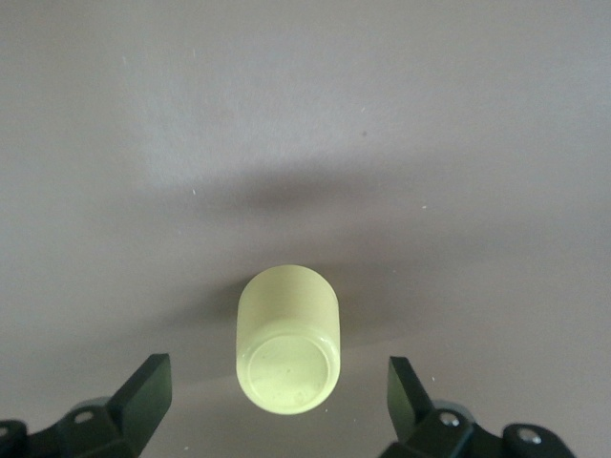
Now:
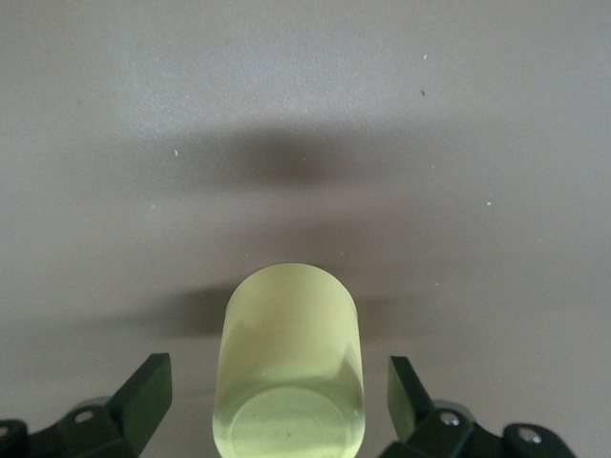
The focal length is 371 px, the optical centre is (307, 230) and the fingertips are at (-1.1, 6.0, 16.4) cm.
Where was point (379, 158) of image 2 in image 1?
[342, 183]
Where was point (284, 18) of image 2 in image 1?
[262, 93]
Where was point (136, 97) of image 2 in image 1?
[164, 155]
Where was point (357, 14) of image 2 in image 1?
[312, 86]
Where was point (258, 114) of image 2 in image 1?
[250, 159]
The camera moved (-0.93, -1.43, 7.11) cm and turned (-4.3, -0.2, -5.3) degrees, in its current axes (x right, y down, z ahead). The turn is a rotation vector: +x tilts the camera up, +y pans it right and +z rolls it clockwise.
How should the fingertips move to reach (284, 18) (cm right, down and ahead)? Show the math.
Same point in image 1: (262, 93)
Lens distortion: small
With the camera's turn undone = (262, 93) rotated by (4.3, 0.2, 5.3) degrees = (276, 57)
Disparity in y = 57 - 18 = 39 px
Pixels from centre = 57 - 230 = -173 px
Depth = (focal length * move down - pixels from centre * move ahead) / disparity = (371 * (-1.43) - (-173) * 7.11) / 39 = (-530.53 - (-1230.03)) / 39 = 699.5 / 39 = 17.9 cm
Right of the camera = (x - centre x) * depth / focal length = (284 - 307) * 17.9 / 371 = -1.1 cm
Down from the camera = (y - centre y) * depth / focal length = (18 - 230) * 17.9 / 371 = -10.2 cm
From the fingertips = (right, down, depth) - fingertips = (-1.1, -10.2, 17.9) - (-1.1, 6.0, 16.4) = (0.0, -16.2, 1.5) cm
Is that point where the fingertips would close? no
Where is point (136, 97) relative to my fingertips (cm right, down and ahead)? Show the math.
Same point in image 1: (164, 155)
Lens distortion: small
With the camera's turn undone = (164, 155) rotated by (4.3, 0.2, 5.3) degrees = (172, 112)
Disparity in x = 172 - 136 = 36 px
Pixels from centre = 172 - 307 = -135 px
Depth = (focal length * move right - pixels from centre * move ahead) / disparity = (371 * (-0.93) - (-135) * 7.11) / 36 = (-345.03 - (-959.85)) / 36 = 614.82 / 36 = 17.1 cm
Right of the camera = (x - centre x) * depth / focal length = (136 - 307) * 17.1 / 371 = -7.9 cm
Down from the camera = (y - centre y) * depth / focal length = (97 - 230) * 17.1 / 371 = -6.1 cm
From the fingertips = (right, down, depth) - fingertips = (-7.9, -6.1, 17.1) - (-1.1, 6.0, 16.4) = (-6.8, -12.1, 0.7) cm
Is that point where the fingertips would close? no
